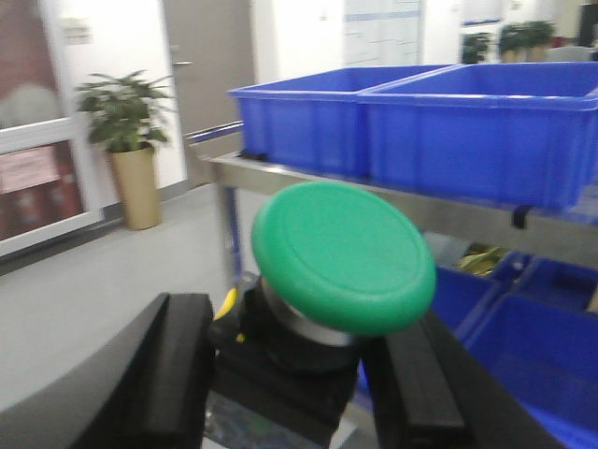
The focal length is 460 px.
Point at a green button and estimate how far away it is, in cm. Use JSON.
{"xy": [337, 252], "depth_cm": 9.5}
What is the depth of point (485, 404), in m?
0.078
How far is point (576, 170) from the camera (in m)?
0.631
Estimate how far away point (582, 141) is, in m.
0.624
